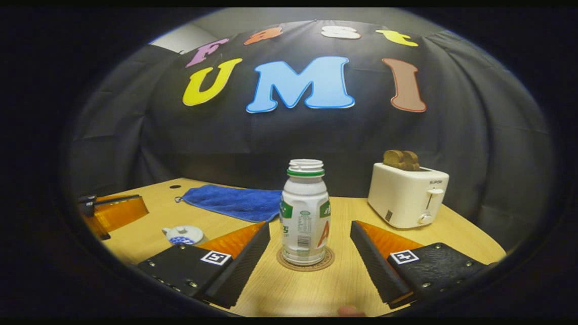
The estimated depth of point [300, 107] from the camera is 47.5 centimetres.
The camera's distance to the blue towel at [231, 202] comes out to 41.5 centimetres.
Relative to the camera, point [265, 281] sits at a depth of 15.6 centimetres.
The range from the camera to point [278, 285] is 14.9 centimetres.
